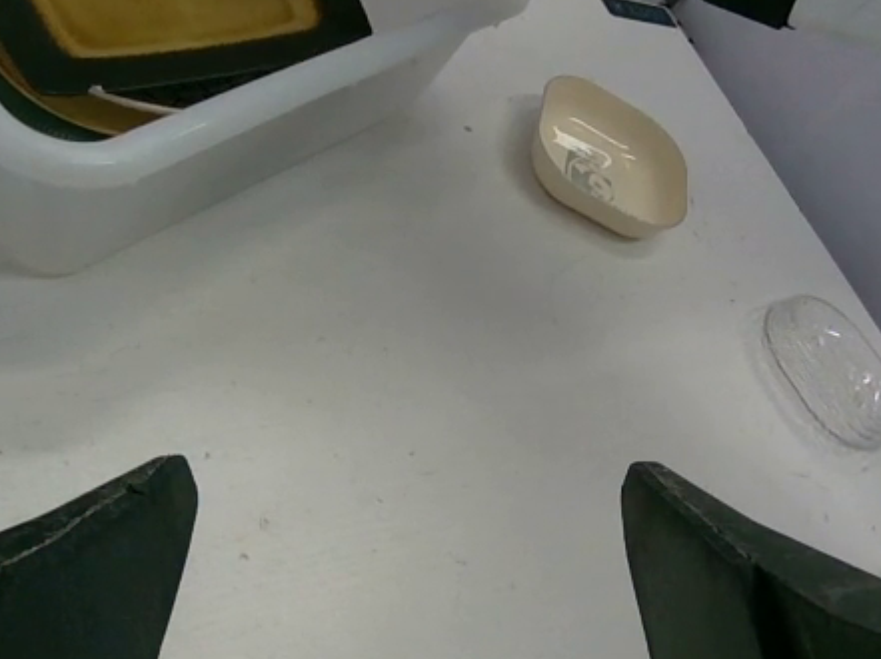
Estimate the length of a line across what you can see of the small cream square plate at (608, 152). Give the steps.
True span ≈ 14.2 cm
Edge pixels: (538, 119), (685, 208)
Span in pixels = √((685 − 538)² + (208 − 119)²) = 172 px
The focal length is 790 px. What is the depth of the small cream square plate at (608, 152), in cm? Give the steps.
Distance = focal length × true span ÷ span in pixels = 790 × 14.2 ÷ 172 = 65.2 cm
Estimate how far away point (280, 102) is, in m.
0.37
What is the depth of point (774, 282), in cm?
70.8
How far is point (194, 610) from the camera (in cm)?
35.7
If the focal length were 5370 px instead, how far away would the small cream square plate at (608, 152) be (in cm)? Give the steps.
Distance = focal length × true span ÷ span in pixels = 5370 × 14.2 ÷ 172 = 443.3 cm
